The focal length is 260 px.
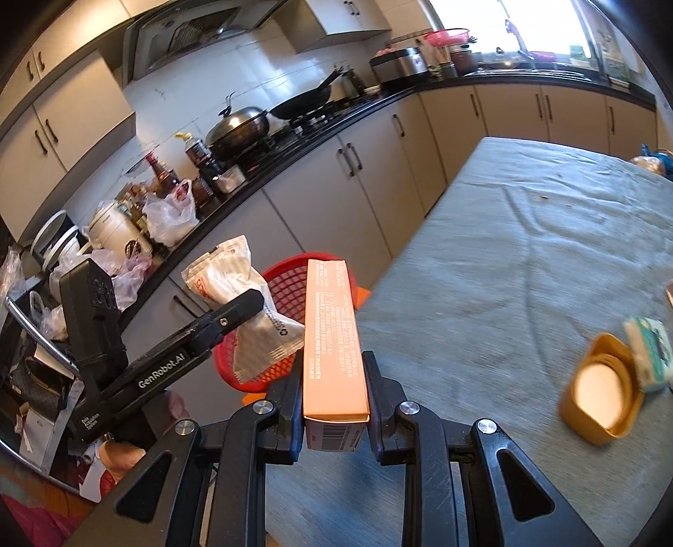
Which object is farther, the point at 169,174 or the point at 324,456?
the point at 169,174

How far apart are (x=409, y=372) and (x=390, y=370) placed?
1.6cm

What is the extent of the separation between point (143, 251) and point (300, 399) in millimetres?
946

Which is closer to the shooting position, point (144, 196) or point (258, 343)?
point (258, 343)

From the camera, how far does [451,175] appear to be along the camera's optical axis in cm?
145.2

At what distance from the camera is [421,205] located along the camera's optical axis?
1.382m

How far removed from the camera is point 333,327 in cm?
11.5

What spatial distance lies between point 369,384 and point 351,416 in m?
0.016

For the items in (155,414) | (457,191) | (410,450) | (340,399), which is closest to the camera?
(410,450)

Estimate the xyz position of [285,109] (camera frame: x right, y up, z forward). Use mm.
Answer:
(-209, 830, 957)

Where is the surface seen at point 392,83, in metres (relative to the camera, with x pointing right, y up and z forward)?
(0.367, 1.241, 1.143)

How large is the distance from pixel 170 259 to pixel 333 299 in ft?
2.193

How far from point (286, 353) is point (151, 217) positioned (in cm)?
73.4

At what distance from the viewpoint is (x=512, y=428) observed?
124mm

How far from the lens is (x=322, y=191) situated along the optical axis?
90.8cm

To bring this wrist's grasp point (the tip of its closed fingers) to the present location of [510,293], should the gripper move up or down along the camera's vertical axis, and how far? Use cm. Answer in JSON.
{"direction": "up", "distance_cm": 3.4}

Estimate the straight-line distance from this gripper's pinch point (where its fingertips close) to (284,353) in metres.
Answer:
0.086

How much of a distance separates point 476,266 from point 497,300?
4.7 centimetres

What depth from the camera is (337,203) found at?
972mm

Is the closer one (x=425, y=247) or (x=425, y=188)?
(x=425, y=247)

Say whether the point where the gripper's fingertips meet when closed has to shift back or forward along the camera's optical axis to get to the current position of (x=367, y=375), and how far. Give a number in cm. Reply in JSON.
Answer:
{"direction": "back", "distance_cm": 3.3}

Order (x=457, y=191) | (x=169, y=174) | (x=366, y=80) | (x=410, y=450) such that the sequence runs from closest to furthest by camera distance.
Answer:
(x=410, y=450) < (x=457, y=191) < (x=169, y=174) < (x=366, y=80)

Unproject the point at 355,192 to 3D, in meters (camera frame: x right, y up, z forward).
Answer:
(0.099, 0.403, 1.015)

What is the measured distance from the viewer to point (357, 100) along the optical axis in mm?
1252

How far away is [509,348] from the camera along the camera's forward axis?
16.3cm

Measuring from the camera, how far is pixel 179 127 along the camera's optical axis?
0.888 metres

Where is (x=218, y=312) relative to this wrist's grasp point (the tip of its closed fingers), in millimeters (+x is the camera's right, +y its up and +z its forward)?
(-78, 21, 34)
